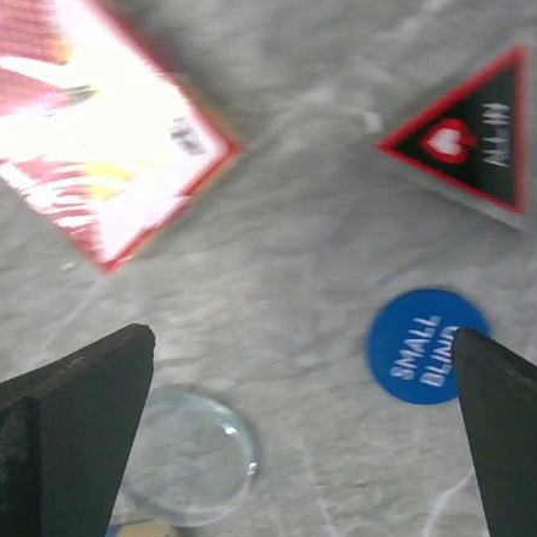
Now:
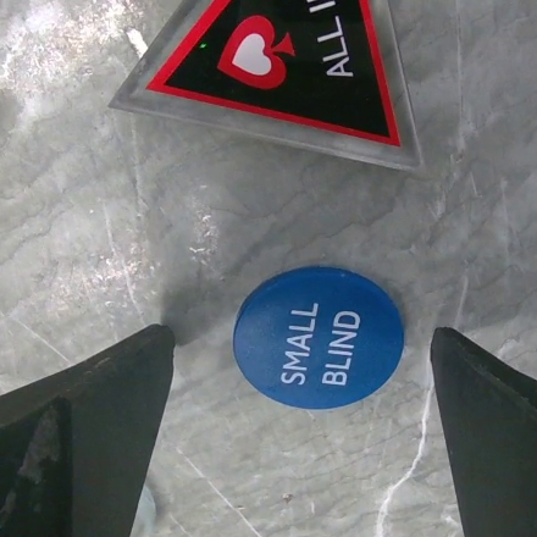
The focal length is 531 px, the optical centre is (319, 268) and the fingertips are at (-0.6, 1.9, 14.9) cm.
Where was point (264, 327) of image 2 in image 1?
[390, 327]
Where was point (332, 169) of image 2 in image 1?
[469, 224]
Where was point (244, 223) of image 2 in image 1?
[401, 249]
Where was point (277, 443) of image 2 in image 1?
[369, 430]
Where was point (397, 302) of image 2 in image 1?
[490, 328]
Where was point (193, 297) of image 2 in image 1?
[347, 295]
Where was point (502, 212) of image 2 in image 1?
out of view
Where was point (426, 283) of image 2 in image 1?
[513, 319]
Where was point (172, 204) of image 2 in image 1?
[358, 225]
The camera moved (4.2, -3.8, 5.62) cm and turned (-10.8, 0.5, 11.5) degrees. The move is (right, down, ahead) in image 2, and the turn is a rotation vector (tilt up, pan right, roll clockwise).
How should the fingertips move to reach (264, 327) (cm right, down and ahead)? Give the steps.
In image 1: (390, 327)
Lens distortion: small
With the camera's turn undone = (390, 327) rotated by (10.8, -0.5, -11.5) degrees = (386, 212)
Shift in x = 386 - 264 = 122 px
Pixels from centre = 386 - 319 = 67 px
Depth = (focal length × move right - pixels from centre × move ahead) / shift = (531 × 4.2 - 67 × 5.62) / 122 = (2230.2 - 376.54) / 122 = 1853.66 / 122 = 15.2 cm
Right of the camera = (x - centre x) × depth / focal length = (264 - 319) × 15.2 / 531 = -1.6 cm
Down from the camera = (y - centre y) × depth / focal length = (327 - 268) × 15.2 / 531 = 1.7 cm
From the fingertips = (right, down, depth) - fingertips = (-1.6, 1.7, 15.2) - (-0.6, 1.9, 14.9) = (-1.0, -0.2, 0.3) cm
Would closing now pinch that exact spot? yes
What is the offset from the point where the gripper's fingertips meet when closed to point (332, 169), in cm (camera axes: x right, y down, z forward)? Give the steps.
In image 1: (469, 224)
Lens distortion: small
With the camera's turn undone = (469, 224) rotated by (10.8, -0.5, -11.5) degrees = (447, 91)
Shift in x = 447 - 332 = 115 px
Pixels from centre = 447 - 319 = 128 px
Depth = (focal length × move right - pixels from centre × move ahead) / shift = (531 × 4.2 - 128 × 5.62) / 115 = (2230.2 - 719.36) / 115 = 1510.84 / 115 = 13.1 cm
Right of the camera = (x - centre x) × depth / focal length = (332 - 319) × 13.1 / 531 = 0.3 cm
Down from the camera = (y - centre y) × depth / focal length = (169 - 268) × 13.1 / 531 = -2.4 cm
From the fingertips = (right, down, depth) - fingertips = (0.3, -2.4, 13.1) - (-0.6, 1.9, 14.9) = (0.9, -4.3, -1.8) cm
Would closing now pinch that exact spot? no
